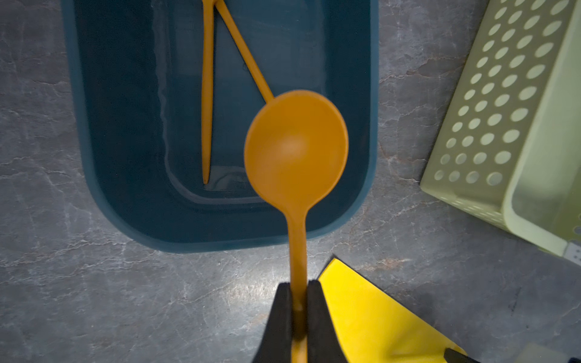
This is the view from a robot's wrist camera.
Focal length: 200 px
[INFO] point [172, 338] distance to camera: 186 mm
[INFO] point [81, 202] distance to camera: 165 mm
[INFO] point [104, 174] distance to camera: 111 mm
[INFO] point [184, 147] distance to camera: 170 mm
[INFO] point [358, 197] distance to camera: 131 mm
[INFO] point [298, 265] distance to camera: 85 mm
